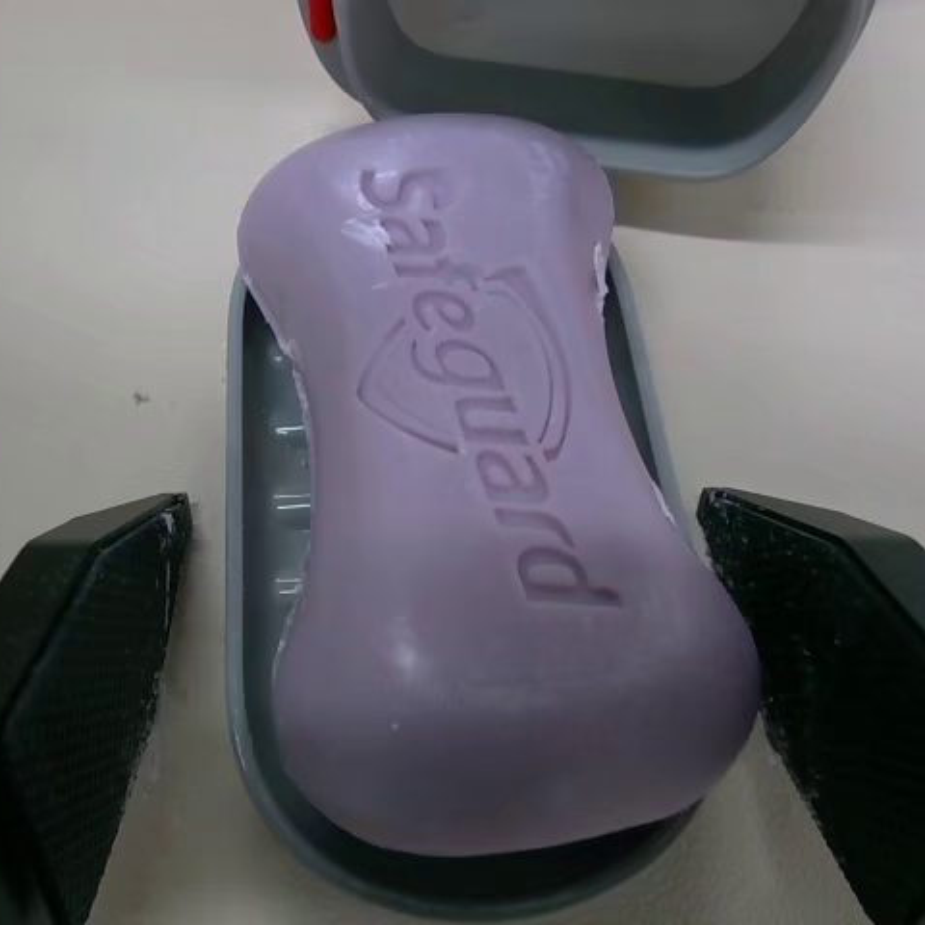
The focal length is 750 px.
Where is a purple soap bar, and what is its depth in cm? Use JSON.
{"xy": [519, 669], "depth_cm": 6.8}
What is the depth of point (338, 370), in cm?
8.4
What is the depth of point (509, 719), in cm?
6.6
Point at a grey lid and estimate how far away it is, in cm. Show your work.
Position in the image: (700, 133)
Opposite edges: (345, 89), (827, 89)
Apparent span = 827 − 345 = 482 px
True span ≈ 6.7 cm
Depth = focal length × true span ÷ apparent span = 750 × 6.7 ÷ 482 = 10.4 cm
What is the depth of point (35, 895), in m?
0.06
